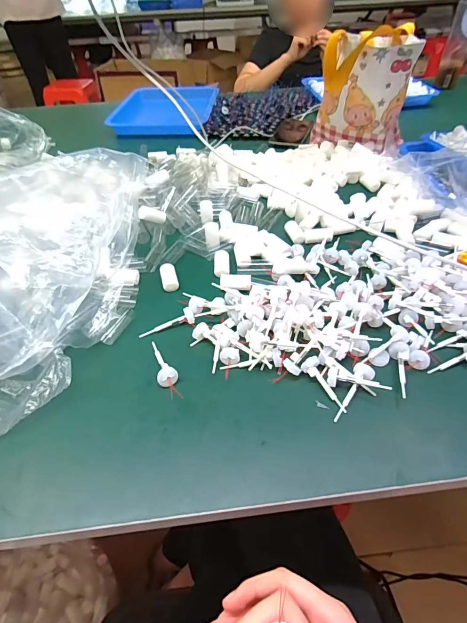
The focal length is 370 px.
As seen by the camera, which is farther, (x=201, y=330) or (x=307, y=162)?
(x=307, y=162)

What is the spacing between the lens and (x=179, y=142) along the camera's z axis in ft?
2.923

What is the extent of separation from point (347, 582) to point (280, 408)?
0.797 feet

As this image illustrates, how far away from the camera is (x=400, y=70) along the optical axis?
670 mm

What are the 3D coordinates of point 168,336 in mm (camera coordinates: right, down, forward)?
(-77, 29, 435)

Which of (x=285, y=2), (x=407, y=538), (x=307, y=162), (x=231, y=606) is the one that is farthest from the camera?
(x=285, y=2)

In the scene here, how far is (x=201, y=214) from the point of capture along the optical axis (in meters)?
0.601

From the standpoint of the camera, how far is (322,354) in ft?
1.276

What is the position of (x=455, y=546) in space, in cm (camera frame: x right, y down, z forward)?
(55.0, 58.1, 90.5)

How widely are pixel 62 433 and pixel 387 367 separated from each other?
33.2cm

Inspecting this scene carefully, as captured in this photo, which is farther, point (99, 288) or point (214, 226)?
point (214, 226)

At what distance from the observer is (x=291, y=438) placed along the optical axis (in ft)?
1.112

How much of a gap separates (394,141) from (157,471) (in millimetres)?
806

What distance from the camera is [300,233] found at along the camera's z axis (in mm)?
565

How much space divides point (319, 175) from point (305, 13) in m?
1.050

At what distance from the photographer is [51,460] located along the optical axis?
336 millimetres

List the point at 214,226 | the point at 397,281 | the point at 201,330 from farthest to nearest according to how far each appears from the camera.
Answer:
the point at 214,226, the point at 397,281, the point at 201,330

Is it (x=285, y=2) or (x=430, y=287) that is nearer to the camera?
(x=430, y=287)

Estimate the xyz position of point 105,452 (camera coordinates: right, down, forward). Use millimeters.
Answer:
(-117, 128, 335)

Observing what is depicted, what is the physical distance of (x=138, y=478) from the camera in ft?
1.043

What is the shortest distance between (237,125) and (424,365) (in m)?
0.765

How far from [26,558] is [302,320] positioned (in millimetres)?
726

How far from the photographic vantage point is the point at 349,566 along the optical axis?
0.432 m
